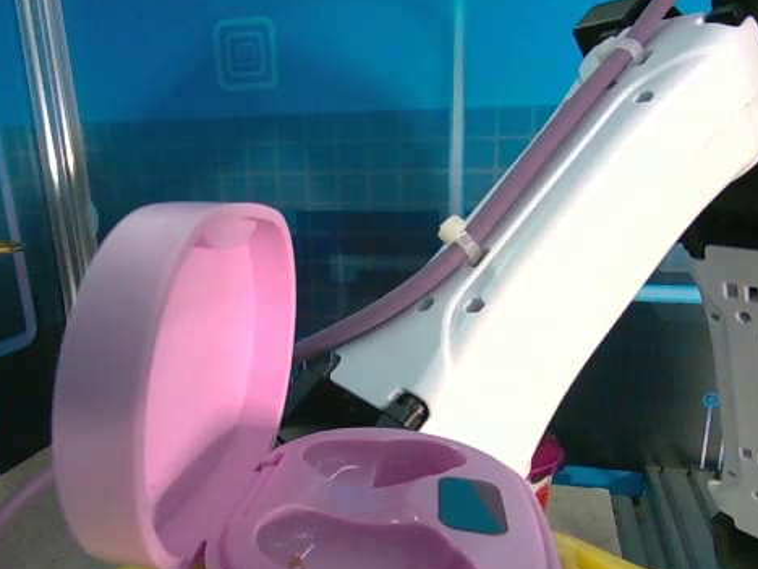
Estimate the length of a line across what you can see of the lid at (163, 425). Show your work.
True size ≈ 3.8 cm
Opposite edges: (138, 565), (203, 203)
Apparent size = sqrt((203 - 138)^2 + (565 - 203)^2) = 368 px
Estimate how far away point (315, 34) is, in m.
0.70
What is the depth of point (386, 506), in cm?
7.6
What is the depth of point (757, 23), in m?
0.21
